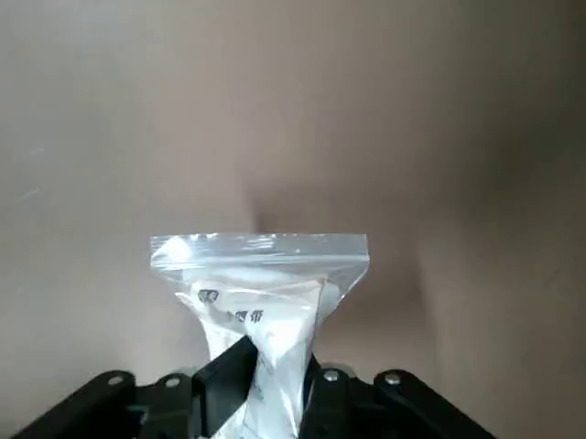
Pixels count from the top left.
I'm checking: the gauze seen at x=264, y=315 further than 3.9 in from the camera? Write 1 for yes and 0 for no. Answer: 1
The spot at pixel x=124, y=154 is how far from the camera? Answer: The camera is 8.2 in from the spot at pixel x=124, y=154.
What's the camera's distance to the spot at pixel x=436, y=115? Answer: Around 7.1 in.
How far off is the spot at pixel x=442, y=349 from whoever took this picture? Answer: 7.9 in.
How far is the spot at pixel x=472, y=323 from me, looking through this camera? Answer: 7.7 in or so.
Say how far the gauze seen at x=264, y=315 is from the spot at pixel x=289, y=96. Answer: It's about 4.6 in.
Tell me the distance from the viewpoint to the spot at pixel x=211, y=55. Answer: Depth: 7.5 in.
